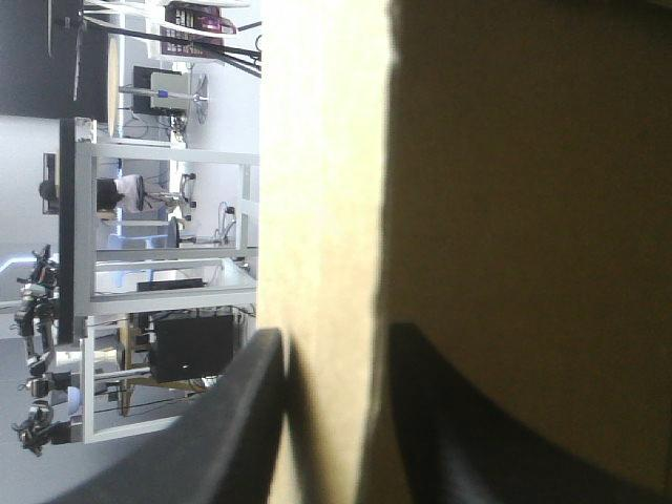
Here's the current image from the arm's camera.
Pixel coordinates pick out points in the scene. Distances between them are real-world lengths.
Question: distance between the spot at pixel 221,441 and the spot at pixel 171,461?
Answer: 0.7 centimetres.

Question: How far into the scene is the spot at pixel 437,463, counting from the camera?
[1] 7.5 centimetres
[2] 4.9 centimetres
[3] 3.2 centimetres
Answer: 1

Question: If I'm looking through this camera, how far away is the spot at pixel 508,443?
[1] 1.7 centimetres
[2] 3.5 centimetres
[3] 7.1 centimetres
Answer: 3

